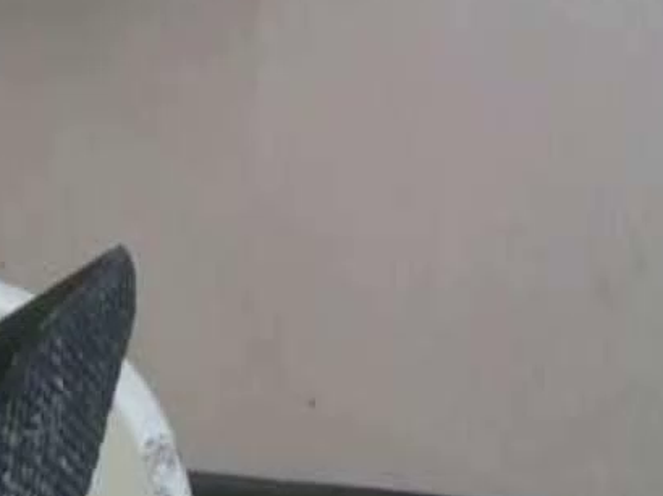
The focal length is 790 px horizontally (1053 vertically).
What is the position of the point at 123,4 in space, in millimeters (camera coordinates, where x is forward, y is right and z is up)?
(442, -113, 101)

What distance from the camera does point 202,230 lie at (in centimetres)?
48.9

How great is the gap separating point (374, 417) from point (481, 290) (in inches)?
3.96

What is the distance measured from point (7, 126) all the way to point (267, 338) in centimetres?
18.1

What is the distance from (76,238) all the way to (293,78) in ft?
0.53

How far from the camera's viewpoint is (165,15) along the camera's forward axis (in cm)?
44.1

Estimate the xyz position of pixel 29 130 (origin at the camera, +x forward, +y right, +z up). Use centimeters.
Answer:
(47.7, -17.6, 5.2)

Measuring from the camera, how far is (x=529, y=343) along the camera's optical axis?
48.3 cm

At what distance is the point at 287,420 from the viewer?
0.53 meters

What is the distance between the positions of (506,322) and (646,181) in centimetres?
10.5

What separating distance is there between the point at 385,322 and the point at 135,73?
185 millimetres

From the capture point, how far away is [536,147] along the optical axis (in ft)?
1.44

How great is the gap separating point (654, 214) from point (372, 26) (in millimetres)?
182

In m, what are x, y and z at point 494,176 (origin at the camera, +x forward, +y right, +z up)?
(0.448, 0.094, 0.031)

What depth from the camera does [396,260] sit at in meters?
0.47

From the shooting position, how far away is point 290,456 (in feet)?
1.76

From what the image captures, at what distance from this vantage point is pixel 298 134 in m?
0.46

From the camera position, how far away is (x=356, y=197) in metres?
0.46
